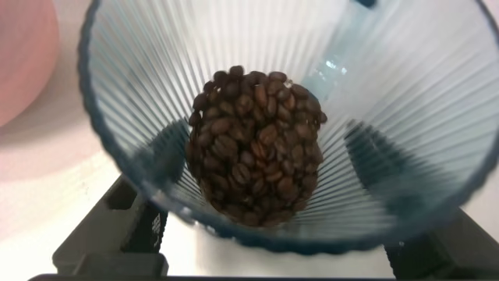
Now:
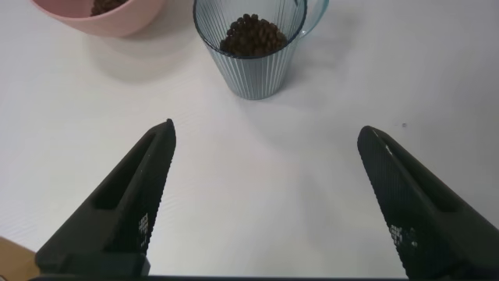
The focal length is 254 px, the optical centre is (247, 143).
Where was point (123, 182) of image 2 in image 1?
on the gripper
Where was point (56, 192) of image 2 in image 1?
out of view
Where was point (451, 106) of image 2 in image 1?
out of view
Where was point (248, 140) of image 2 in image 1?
out of view
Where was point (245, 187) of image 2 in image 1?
out of view
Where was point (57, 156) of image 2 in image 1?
out of view
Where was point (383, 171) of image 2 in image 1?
on the gripper
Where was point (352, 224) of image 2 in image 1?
out of view
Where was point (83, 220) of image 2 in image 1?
on the gripper
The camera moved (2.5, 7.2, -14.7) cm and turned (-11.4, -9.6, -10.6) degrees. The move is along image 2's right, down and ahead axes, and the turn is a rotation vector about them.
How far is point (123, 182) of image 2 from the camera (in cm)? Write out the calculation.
In image 1: it moves with the camera, so can't triangulate
Depth ~ 8.4 cm
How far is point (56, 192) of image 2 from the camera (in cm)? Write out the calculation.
In image 1: out of view, so can't triangulate
Depth ~ 28.1 cm
